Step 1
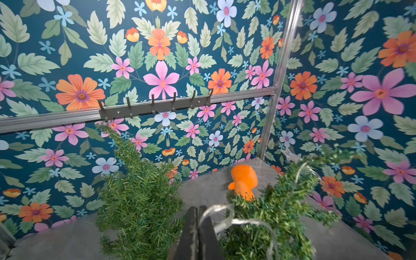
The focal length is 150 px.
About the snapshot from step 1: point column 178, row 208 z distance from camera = 34 cm
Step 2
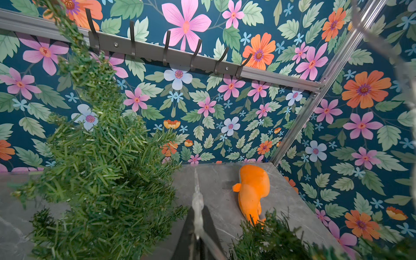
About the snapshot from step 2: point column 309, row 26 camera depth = 46 cm
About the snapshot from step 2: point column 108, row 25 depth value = 34 cm
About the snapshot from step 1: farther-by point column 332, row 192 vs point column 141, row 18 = 21 cm
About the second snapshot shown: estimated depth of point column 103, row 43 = 33 cm
